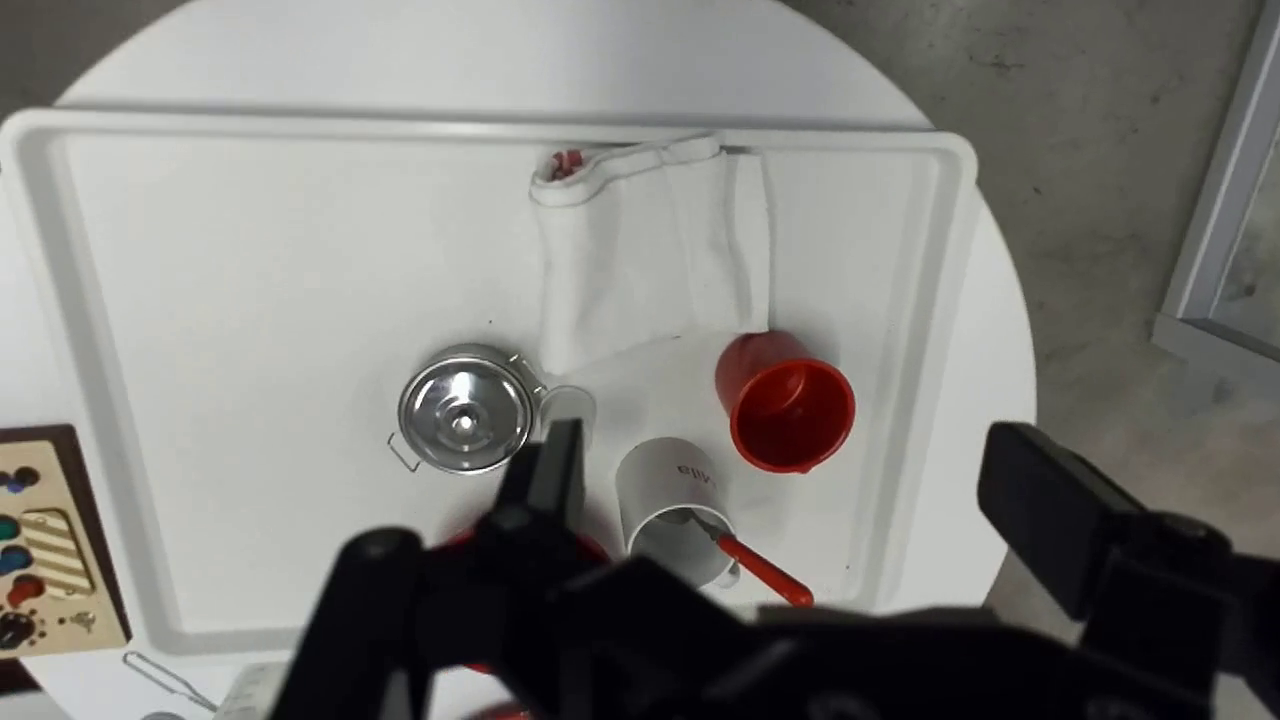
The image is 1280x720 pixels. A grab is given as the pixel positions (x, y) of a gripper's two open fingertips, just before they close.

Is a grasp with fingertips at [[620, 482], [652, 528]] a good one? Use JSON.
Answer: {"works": true}

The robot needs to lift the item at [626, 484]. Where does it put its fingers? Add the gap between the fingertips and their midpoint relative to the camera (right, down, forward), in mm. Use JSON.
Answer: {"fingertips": [[618, 504], [728, 487]], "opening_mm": 85, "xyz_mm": [24, 102, 559]}

